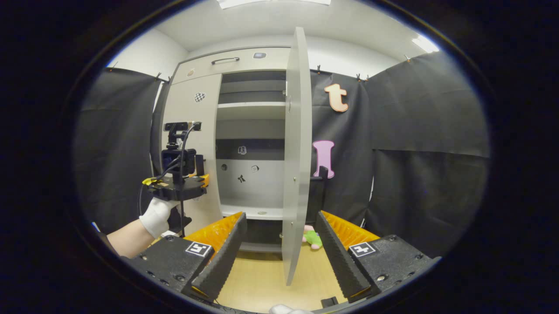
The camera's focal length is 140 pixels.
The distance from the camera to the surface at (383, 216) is 19.4 in.
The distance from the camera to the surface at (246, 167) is 22.1 in.
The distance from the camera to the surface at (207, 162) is 12.4 in.
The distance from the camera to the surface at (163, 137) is 11.9 in.
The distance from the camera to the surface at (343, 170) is 22.4 in.
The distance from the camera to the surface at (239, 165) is 22.0 in.
